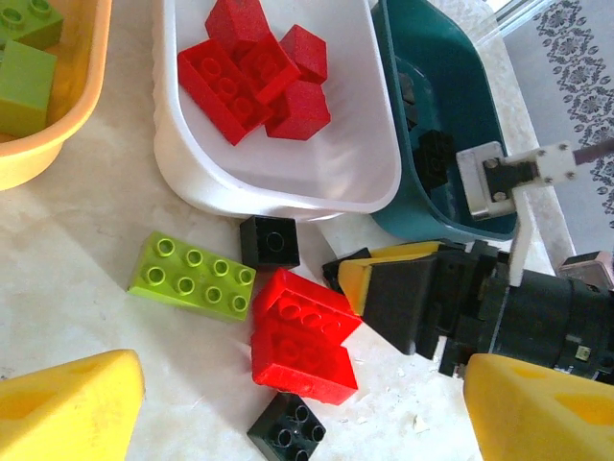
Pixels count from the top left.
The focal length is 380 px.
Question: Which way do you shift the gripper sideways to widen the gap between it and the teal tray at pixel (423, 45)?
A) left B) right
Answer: A

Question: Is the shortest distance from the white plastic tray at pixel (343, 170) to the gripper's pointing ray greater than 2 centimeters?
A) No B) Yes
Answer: B

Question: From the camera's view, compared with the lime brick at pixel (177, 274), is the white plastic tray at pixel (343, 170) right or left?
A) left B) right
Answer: B

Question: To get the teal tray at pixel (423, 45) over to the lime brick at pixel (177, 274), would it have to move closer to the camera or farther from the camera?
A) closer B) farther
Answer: A

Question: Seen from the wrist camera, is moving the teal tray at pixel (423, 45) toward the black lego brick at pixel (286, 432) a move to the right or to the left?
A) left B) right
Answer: A

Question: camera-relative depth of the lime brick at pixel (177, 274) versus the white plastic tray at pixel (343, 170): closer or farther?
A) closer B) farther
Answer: A

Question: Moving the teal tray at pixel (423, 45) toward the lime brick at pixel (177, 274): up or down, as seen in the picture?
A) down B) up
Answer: A

